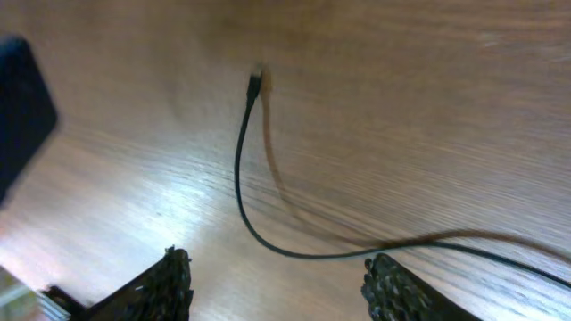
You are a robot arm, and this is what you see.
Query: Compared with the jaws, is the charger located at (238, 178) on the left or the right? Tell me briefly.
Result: left
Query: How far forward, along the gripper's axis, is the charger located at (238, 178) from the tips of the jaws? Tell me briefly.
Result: Estimated 16.7 centimetres.
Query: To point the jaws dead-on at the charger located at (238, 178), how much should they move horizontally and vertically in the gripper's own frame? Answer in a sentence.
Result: Go 4.2 centimetres left and 5.8 centimetres down.
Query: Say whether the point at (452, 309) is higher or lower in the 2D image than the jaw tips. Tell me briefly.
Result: The point at (452, 309) is lower in the 2D image.
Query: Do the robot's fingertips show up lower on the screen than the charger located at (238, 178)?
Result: Yes.
